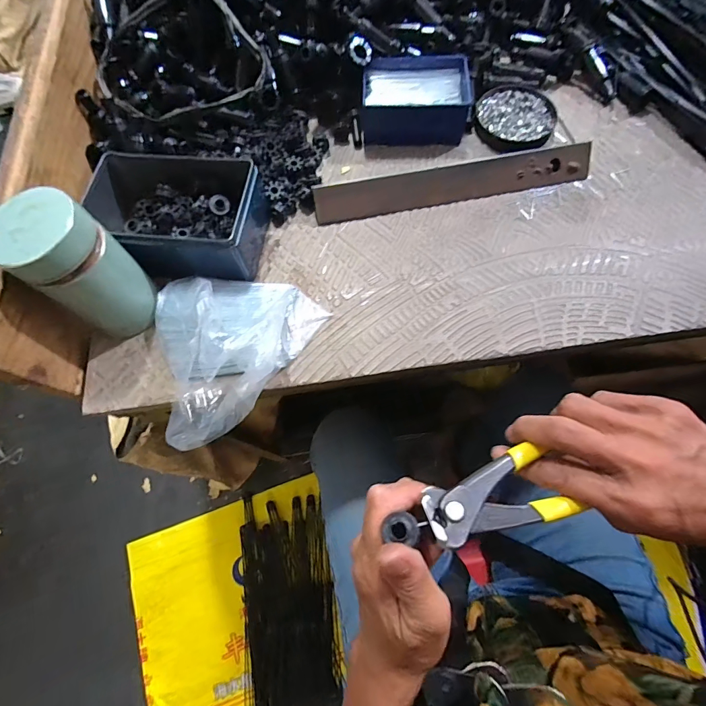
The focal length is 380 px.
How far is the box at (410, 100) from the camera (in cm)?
42.2
